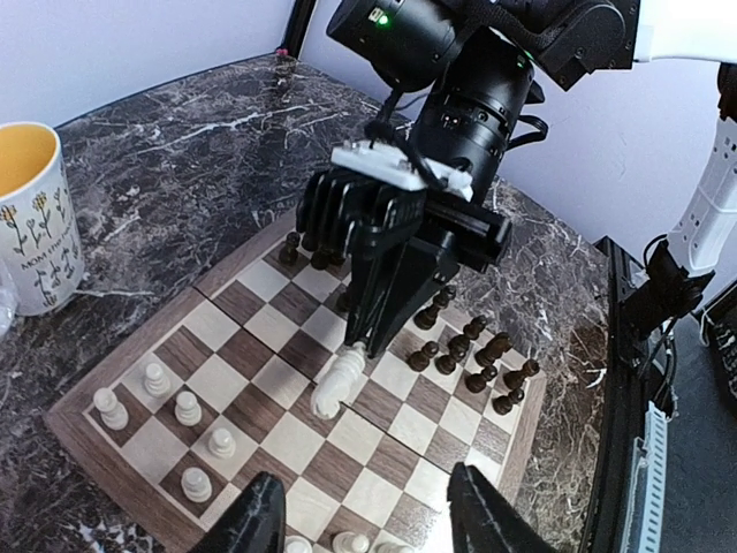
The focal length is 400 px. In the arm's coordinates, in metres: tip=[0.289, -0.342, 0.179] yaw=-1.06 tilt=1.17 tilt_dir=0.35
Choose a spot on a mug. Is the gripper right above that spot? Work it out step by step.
Mug: pixel (39, 235)
Where the gripper would land: (274, 531)
Offset right in the image ~ -0.182 m
Offset up in the image ~ 0.125 m
Image right, in the arm's axes = (cos(yaw), sin(yaw)) = (cos(-1.06), sin(-1.06)) = (0.489, -0.872)
Image up, in the arm's axes = (-sin(yaw), cos(yaw)) = (0.872, 0.489)
Move = offset right * image right + offset up * image up = -0.182 * (0.489, -0.872) + 0.125 * (0.872, 0.489) = (0.020, 0.220) m
Target = tip + move = (0.289, -0.342) + (0.020, 0.220) = (0.309, -0.122) m
Length of the move = sqrt(0.020**2 + 0.220**2) = 0.221 m
Lined up (within 0.02 m)? 0.221 >= 0.02, so no
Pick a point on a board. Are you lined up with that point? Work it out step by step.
Board: pixel (249, 339)
Where the gripper would land: (274, 531)
Offset right in the image ~ -0.033 m
Offset up in the image ~ 0.123 m
Image right, in the arm's axes = (cos(yaw), sin(yaw)) = (cos(-1.06), sin(-1.06)) = (0.489, -0.872)
Image up, in the arm's axes = (-sin(yaw), cos(yaw)) = (0.872, 0.489)
Move = offset right * image right + offset up * image up = -0.033 * (0.489, -0.872) + 0.123 * (0.872, 0.489) = (0.091, 0.089) m
Target = tip + move = (0.289, -0.342) + (0.091, 0.089) = (0.380, -0.253) m
Length of the move = sqrt(0.091**2 + 0.089**2) = 0.127 m
Lined up (within 0.02 m)? 0.127 >= 0.02, so no
